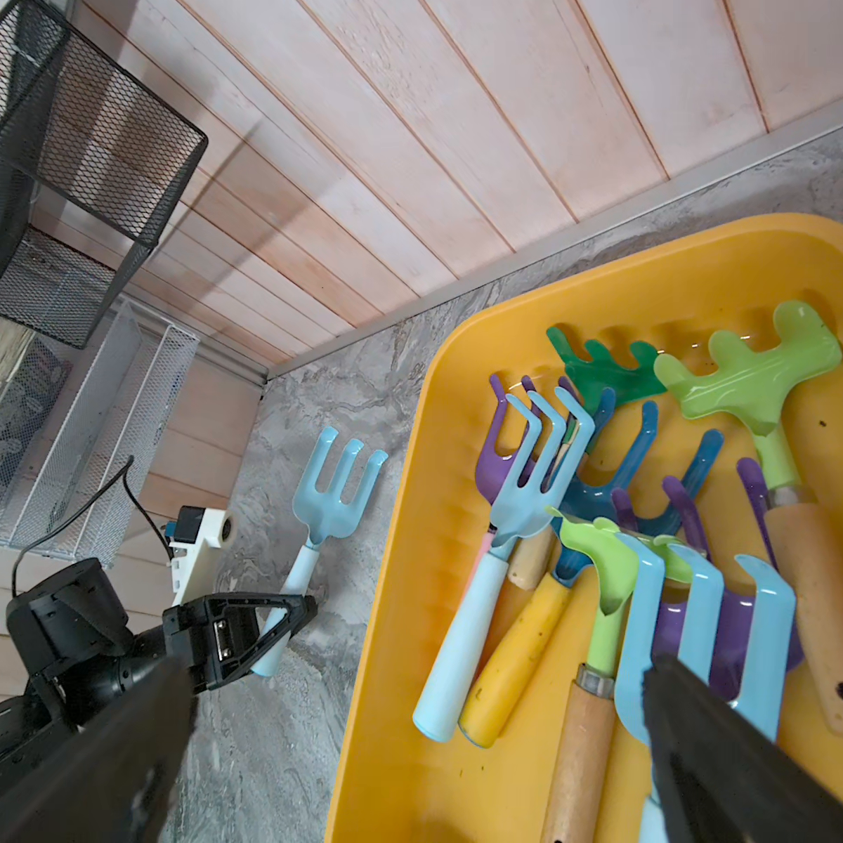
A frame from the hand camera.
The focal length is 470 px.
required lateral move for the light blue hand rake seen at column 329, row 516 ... left
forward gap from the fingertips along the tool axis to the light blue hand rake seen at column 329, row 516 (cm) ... 31.7
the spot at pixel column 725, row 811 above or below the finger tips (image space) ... below
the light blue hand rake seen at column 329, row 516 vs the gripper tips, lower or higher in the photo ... higher
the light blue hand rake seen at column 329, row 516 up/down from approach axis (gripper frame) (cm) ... down: 20.7
